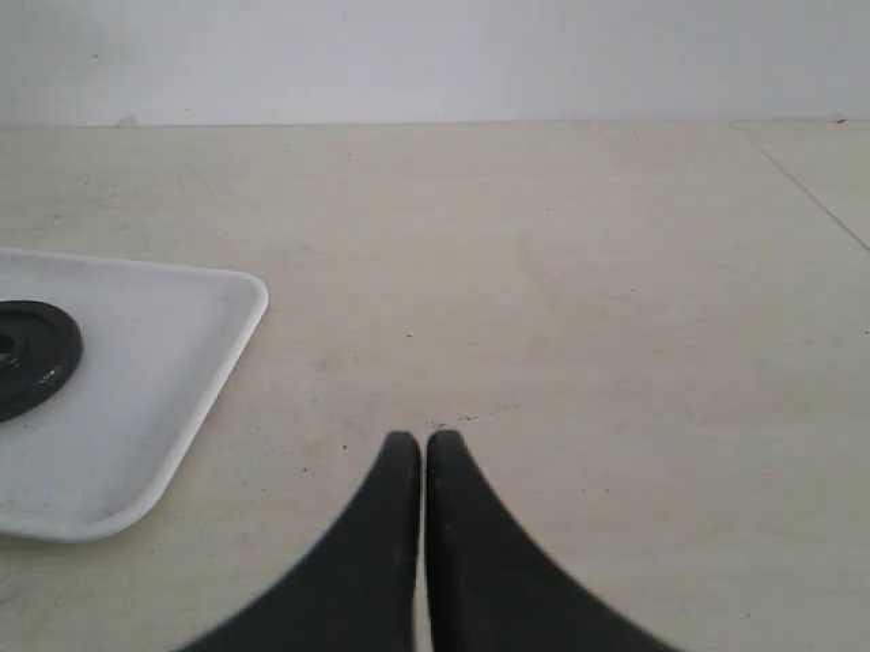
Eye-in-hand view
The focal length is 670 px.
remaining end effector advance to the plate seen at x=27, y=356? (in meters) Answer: Around 0.223 m forward.
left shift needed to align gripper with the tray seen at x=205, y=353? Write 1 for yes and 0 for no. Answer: 1
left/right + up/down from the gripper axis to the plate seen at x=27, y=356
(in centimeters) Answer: Move the gripper 21.0 cm to the left and 8.1 cm down.
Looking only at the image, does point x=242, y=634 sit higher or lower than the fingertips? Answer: In the image, point x=242, y=634 appears lower than the fingertips.
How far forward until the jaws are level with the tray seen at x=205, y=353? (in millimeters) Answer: Estimated 245 mm.
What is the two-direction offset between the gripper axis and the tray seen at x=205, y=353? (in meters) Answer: The in-plane displacement from the gripper axis to the tray seen at x=205, y=353 amounts to 0.125 m to the left and 0.090 m down.
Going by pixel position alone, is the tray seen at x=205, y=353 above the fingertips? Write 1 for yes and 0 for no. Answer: 1.
